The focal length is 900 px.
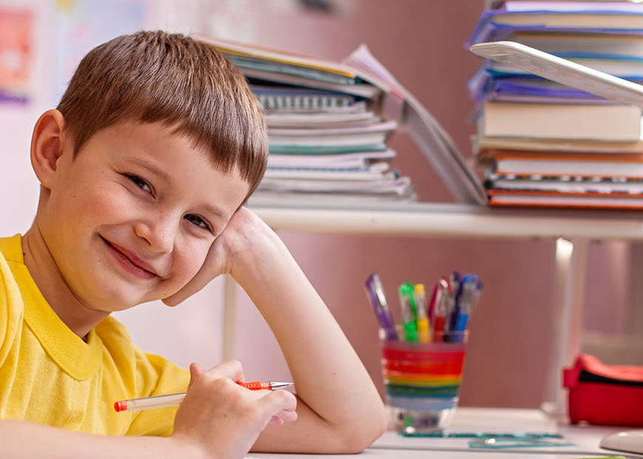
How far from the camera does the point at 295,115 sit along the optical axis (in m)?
1.15

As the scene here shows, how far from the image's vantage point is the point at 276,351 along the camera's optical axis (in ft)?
6.80

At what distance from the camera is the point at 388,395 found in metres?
1.10

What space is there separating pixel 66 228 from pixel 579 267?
815 mm

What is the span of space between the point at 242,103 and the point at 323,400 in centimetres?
31

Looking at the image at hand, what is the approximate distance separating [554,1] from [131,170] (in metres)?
0.63

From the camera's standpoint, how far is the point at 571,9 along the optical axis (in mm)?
1119

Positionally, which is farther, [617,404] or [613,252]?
[613,252]

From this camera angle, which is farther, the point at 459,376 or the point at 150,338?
the point at 150,338

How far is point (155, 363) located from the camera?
38.8 inches

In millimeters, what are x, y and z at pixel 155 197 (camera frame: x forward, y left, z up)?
(792, 148, 29)

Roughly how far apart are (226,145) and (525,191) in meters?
0.48

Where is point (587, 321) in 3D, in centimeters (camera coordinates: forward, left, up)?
(194, -56, -20)

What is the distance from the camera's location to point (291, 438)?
2.92 ft

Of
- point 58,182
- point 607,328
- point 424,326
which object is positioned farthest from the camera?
point 607,328

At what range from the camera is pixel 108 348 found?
929 millimetres

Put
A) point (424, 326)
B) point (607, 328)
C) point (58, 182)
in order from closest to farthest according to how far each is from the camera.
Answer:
point (58, 182), point (424, 326), point (607, 328)

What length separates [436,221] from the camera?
115 centimetres

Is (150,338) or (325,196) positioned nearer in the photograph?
(325,196)

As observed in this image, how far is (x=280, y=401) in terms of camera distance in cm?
72

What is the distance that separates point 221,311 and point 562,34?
1186mm

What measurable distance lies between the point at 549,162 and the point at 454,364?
287 millimetres

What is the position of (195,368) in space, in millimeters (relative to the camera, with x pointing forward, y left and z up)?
(744, 105, -117)
